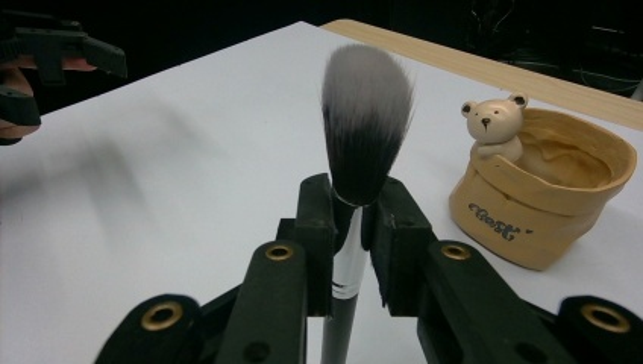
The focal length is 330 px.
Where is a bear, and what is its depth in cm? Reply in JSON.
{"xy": [495, 116], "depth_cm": 17.3}
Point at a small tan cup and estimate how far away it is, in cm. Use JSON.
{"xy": [525, 205], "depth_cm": 18.0}
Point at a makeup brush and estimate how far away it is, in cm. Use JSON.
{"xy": [367, 91], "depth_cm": 6.6}
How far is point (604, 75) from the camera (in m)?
1.476
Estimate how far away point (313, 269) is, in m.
0.074
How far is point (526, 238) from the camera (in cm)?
19.3
